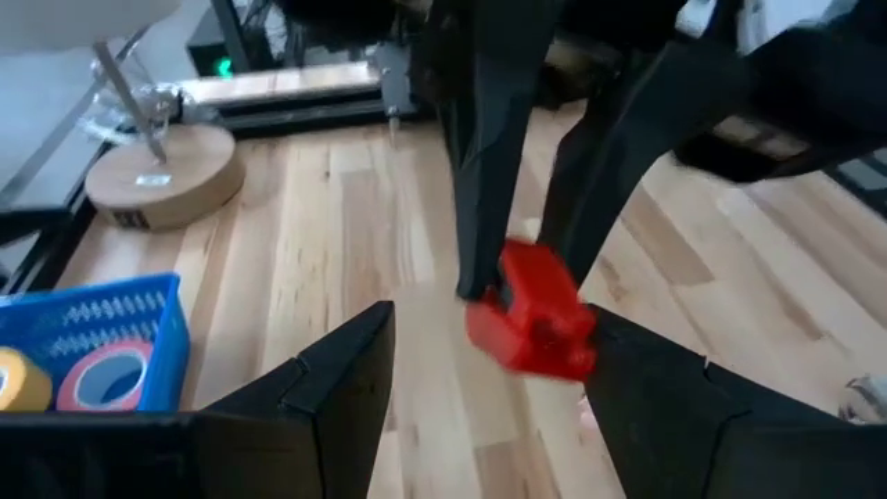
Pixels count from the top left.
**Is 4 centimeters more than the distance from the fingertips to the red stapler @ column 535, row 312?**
Yes

